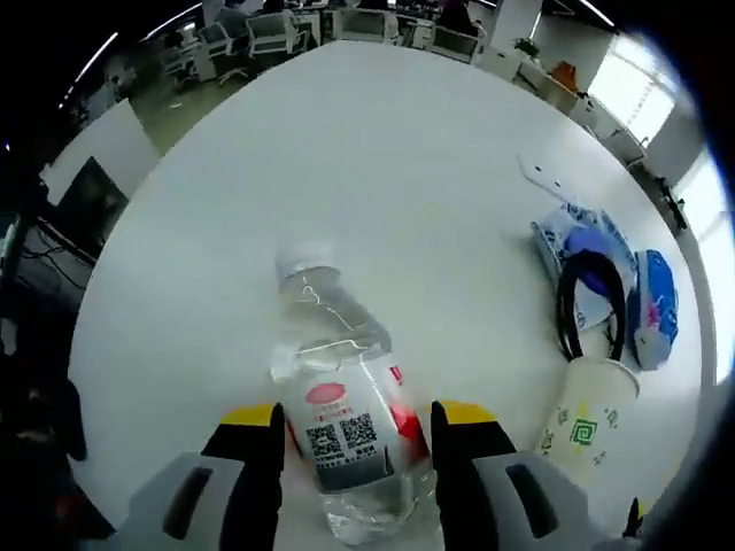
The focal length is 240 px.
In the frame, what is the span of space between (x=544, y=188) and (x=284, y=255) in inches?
11.79

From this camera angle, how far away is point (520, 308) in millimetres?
160

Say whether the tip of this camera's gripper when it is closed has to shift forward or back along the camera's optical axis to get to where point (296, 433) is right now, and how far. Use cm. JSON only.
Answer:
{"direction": "back", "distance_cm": 3.6}

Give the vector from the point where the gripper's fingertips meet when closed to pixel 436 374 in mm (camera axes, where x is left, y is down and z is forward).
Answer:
(-47, 0, 17)

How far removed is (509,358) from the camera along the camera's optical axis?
14.6 cm

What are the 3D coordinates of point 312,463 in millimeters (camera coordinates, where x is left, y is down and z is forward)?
(21, 70, 82)

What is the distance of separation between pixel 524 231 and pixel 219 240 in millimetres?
264

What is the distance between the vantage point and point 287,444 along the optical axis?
120mm

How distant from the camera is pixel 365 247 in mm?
169

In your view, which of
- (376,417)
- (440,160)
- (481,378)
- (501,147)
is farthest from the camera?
(501,147)

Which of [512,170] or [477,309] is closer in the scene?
[477,309]

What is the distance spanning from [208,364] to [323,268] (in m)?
0.103

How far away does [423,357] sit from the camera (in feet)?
0.474

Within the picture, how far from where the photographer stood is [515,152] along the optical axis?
0.242m

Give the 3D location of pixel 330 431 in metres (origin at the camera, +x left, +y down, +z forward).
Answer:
(0.013, 0.054, 0.085)

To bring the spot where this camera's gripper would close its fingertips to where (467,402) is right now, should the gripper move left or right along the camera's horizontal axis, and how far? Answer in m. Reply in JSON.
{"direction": "right", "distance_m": 0.068}

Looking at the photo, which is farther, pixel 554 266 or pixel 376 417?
pixel 554 266

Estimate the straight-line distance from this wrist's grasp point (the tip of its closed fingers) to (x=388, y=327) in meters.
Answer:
0.043

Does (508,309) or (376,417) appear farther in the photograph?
(508,309)

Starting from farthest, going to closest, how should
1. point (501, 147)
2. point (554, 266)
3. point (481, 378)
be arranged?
point (501, 147) → point (554, 266) → point (481, 378)

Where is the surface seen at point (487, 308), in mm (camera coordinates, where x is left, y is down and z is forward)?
(-87, 11, 158)

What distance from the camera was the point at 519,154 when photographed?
24.2 centimetres

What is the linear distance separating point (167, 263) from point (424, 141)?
0.278m

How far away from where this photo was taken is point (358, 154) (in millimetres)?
206

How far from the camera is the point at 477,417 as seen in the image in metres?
0.086

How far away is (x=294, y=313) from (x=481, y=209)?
0.582 ft

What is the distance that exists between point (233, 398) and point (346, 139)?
0.814 feet
